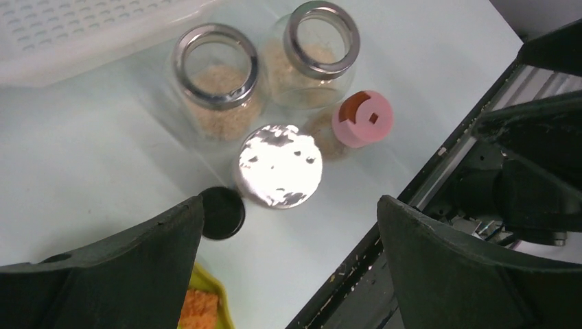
Question: If the right side of the image is trimmed away right up to the gripper, is the metal jar lid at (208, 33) removed? Format: JSON
Answer: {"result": "no"}

Question: Which side of the metal jar lid would I tap, left or right as seen in the image, to move it farther from the bottle at (352, 123)? Format: JSON
Answer: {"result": "right"}

Question: Reading the picture as a north-up map, is the metal jar lid further north than the silver-lidded jar at (277, 164)? Format: JSON
Answer: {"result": "yes"}

